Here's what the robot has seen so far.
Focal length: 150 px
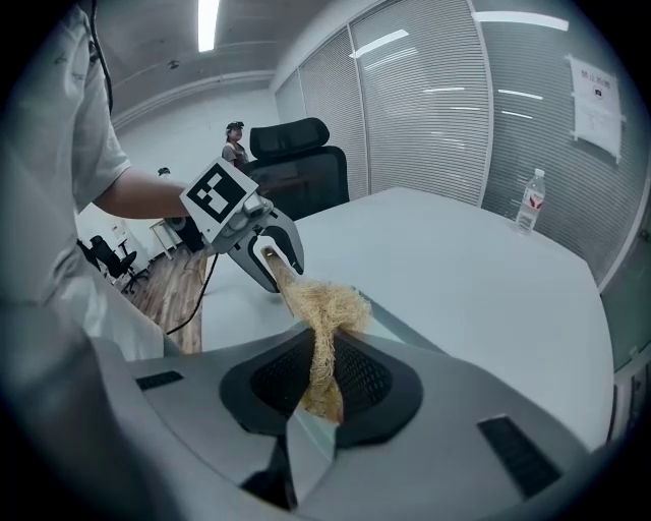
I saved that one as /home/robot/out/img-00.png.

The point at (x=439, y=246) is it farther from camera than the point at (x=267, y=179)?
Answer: nope
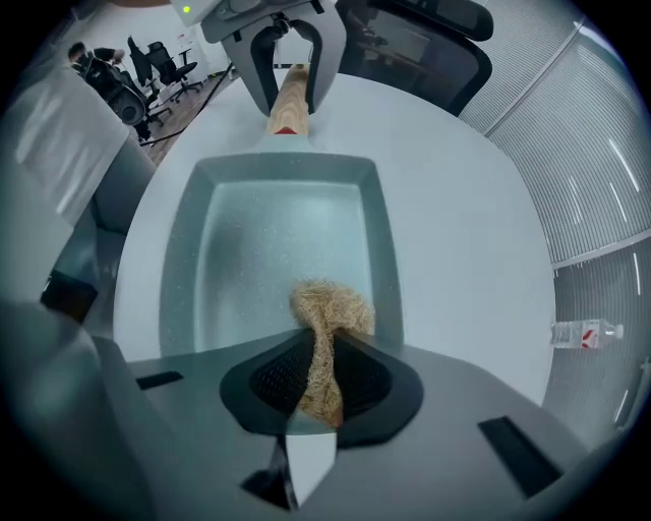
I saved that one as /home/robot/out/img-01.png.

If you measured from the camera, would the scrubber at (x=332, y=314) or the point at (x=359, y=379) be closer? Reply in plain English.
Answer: The point at (x=359, y=379), I think.
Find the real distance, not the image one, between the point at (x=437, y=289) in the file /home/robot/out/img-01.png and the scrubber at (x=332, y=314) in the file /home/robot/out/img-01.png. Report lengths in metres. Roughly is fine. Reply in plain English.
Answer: That's roughly 0.10 m.
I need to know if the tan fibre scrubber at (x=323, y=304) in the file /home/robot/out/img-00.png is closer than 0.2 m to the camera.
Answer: yep
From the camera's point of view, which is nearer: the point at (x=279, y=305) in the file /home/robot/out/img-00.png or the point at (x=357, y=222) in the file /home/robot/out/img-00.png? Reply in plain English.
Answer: the point at (x=279, y=305) in the file /home/robot/out/img-00.png
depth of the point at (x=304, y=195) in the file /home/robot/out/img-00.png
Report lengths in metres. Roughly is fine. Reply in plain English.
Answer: I'd say 0.58 m.
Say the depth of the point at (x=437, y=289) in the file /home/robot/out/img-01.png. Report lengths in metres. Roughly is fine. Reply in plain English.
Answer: Around 0.12 m.
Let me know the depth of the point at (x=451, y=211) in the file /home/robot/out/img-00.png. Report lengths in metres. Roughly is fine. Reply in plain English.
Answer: Roughly 0.43 m.
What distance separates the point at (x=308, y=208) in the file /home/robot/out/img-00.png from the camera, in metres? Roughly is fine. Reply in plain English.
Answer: That's 0.61 m.
